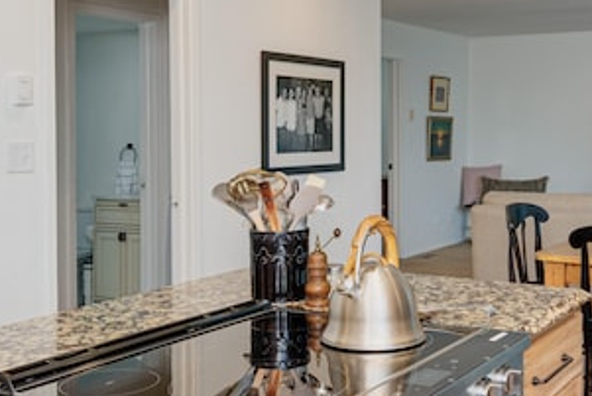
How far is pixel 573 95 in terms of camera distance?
9.39m

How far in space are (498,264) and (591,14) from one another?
332cm

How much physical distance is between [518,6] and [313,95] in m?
3.05

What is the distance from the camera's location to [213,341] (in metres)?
1.81

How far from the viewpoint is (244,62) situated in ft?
15.0

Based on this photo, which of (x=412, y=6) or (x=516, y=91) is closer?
(x=412, y=6)

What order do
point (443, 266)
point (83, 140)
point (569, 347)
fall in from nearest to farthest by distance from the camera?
point (569, 347), point (83, 140), point (443, 266)

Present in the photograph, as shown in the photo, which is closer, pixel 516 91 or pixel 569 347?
pixel 569 347

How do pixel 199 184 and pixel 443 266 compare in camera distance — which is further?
pixel 443 266

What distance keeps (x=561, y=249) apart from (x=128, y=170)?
297cm

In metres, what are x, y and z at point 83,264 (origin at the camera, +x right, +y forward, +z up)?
(-1.42, 6.01, -0.44)

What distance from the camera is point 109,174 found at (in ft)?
20.2

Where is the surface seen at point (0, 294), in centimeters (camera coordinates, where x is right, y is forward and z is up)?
(-110, 338, -36)

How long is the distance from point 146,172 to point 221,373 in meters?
3.62

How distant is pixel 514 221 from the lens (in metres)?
4.05

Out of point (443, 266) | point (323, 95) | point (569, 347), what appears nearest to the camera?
point (569, 347)

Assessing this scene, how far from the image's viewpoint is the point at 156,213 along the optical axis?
5.16 meters

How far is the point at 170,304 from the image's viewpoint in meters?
2.18

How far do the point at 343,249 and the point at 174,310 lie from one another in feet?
11.7

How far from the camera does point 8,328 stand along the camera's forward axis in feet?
6.40

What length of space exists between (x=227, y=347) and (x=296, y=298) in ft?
1.40

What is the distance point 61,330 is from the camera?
192 cm

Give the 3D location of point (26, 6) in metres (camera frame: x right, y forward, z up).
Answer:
(-1.03, 3.41, 0.74)
